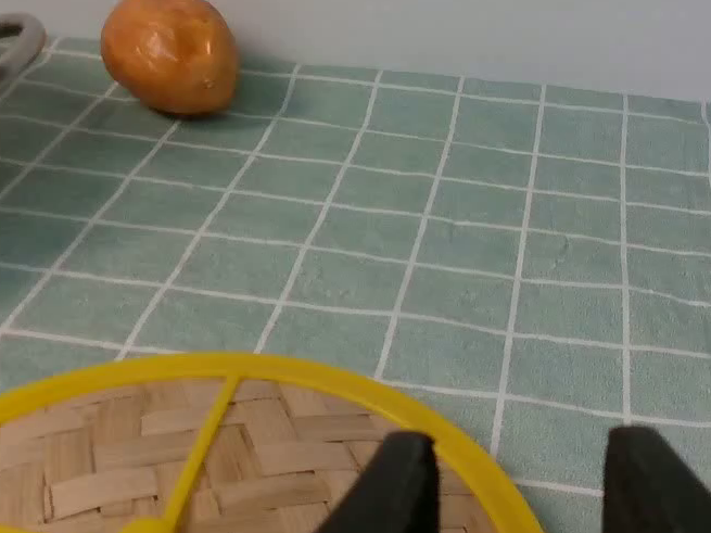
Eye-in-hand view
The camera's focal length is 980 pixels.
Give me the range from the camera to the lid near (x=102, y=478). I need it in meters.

0.306 meters.

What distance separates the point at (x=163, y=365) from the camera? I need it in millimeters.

353 millimeters.

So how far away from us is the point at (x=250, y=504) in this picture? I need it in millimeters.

297 millimeters.

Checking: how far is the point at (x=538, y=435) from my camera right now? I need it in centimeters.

33.2 centimeters.

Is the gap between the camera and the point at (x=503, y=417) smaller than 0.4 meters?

Yes.

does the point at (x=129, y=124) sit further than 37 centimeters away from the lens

Yes.

